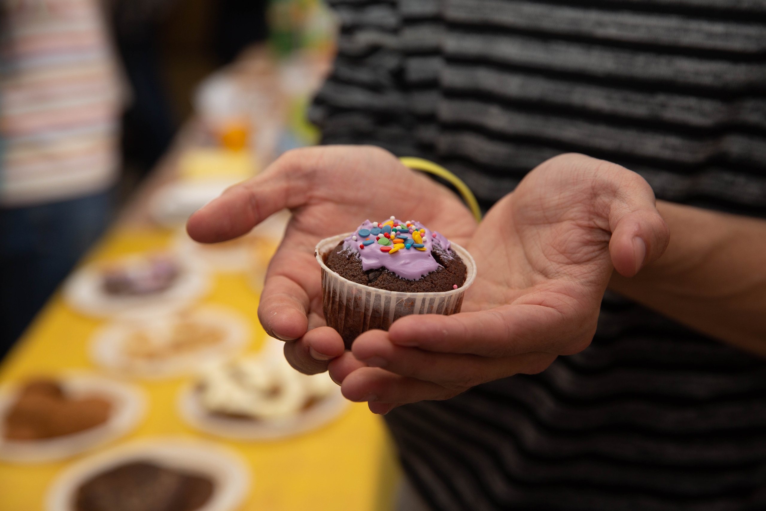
From one end to the other, the white paper cupcake liner at (379, 302) is roughly 6.1 cm.
The camera is separated from the yellow cord by 39.3 cm.
End to end, the chocolate cupcake at (390, 275) spans about 6.9 cm.
The chocolate cupcake at (390, 275) lies at roughly 36.3 cm from the camera.
The direct distance between the chocolate cupcake at (390, 275) and the yellow cord at (446, 176) works out to 6.3 cm.
